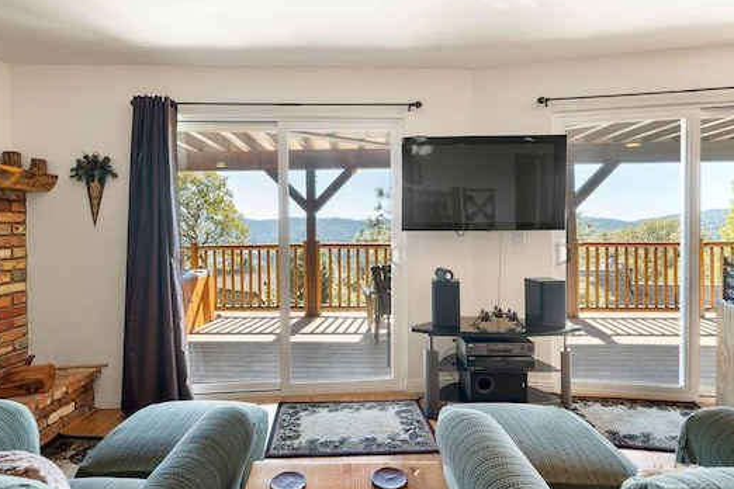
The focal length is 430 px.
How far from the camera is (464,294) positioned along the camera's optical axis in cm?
318

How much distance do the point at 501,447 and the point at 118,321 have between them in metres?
2.67

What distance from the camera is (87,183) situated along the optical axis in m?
2.76

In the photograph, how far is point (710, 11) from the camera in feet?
7.92

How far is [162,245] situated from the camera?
8.87 feet

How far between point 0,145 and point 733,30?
15.2 feet

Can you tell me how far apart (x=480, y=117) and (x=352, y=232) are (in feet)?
4.07

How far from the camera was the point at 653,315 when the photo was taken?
4177 mm

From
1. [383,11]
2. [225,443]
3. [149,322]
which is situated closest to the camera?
[225,443]

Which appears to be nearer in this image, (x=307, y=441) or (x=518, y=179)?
(x=307, y=441)

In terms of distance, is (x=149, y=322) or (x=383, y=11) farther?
(x=149, y=322)

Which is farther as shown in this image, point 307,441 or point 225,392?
point 225,392

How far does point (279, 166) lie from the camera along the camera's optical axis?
9.86 feet

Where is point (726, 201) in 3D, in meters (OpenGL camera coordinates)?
(2.46, 0.30, -3.10)

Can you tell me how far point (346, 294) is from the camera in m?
3.53

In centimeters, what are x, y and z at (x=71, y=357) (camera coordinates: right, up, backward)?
(-205, -78, -284)

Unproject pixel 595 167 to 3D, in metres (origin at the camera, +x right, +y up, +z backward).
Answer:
(1.64, 0.55, -3.19)

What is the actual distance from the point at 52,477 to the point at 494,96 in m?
3.12

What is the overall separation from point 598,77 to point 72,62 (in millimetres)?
3544

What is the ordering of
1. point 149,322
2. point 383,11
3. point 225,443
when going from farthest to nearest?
1. point 149,322
2. point 383,11
3. point 225,443

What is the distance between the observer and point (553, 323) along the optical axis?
2.74 m

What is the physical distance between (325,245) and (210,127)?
3.95ft

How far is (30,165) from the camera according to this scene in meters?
2.71
